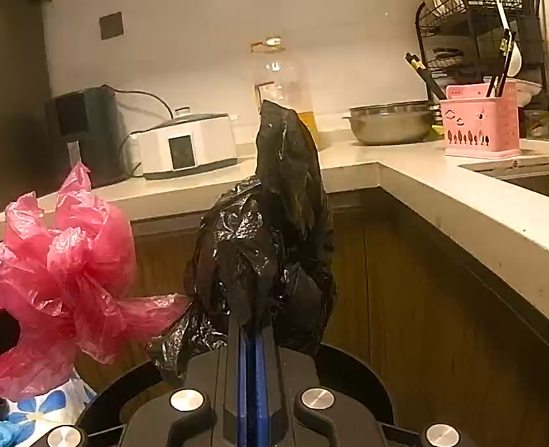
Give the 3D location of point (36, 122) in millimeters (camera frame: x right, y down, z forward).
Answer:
(-795, -343, 1143)

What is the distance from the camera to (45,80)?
1.20 m

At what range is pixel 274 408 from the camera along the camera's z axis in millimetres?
81

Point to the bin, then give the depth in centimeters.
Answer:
(353, 371), 29.0 centimeters

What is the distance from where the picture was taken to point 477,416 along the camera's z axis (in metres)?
0.39

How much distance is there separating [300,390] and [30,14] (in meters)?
1.52

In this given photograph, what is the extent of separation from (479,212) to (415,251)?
1.057 ft

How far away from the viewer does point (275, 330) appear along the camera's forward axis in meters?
0.12

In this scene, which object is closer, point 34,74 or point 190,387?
point 190,387

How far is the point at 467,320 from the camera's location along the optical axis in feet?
1.42

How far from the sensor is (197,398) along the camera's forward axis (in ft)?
0.27

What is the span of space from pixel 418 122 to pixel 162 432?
3.618ft

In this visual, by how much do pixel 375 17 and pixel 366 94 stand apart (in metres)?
0.27

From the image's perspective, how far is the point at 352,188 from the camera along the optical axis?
0.75m

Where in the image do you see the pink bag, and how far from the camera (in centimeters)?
[63,273], 14.4 centimeters

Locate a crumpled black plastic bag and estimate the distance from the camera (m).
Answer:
(276, 247), 0.127 m

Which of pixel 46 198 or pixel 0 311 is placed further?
pixel 46 198

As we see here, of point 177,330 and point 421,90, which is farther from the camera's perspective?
point 421,90

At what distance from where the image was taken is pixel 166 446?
0.07 m

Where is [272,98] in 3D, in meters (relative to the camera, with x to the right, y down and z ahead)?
(-0.002, -0.335, 1.042)
